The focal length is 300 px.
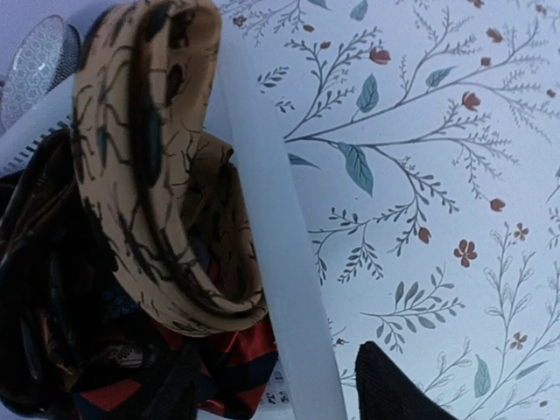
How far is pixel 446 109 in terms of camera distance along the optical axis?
17.6 cm

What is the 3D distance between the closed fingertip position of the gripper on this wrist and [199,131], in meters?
0.09

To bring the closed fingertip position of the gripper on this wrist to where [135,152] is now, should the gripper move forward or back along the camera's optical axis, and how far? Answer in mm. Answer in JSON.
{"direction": "back", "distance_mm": 28}

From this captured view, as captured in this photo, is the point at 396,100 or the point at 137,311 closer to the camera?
the point at 137,311

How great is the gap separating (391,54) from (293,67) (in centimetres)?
7.5

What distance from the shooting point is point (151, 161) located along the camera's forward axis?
0.07m

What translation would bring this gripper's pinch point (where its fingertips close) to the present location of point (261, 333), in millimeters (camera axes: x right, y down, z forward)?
(-10, 28, 80)

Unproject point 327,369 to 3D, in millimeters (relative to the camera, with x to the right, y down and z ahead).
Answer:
(15, 50, 81)

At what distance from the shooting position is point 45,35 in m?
0.19

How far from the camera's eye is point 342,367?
0.17 m

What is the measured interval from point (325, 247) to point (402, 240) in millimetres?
49

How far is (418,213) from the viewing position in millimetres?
175

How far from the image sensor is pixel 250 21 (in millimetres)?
226

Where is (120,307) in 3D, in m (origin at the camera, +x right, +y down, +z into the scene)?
(-0.089, 0.058, 0.147)

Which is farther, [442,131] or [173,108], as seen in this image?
[442,131]

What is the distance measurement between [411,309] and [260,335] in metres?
0.10

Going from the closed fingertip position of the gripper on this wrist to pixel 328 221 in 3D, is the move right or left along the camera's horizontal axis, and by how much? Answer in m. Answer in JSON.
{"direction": "right", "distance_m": 0.033}

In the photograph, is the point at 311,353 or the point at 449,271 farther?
the point at 449,271

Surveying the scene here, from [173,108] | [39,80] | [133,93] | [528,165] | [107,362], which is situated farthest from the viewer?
[39,80]

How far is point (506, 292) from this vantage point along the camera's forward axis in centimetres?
15.1

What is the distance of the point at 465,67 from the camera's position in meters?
0.17

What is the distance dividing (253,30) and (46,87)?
0.592 feet

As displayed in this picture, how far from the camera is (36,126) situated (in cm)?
14.2

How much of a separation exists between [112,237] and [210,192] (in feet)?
0.33

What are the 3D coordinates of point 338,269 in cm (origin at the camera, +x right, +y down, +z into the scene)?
(3.9, 4.0, 18.4)

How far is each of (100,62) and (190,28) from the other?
0.133 feet

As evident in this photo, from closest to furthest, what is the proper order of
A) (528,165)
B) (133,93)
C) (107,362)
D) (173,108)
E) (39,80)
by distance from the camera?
(133,93) → (173,108) → (107,362) → (528,165) → (39,80)
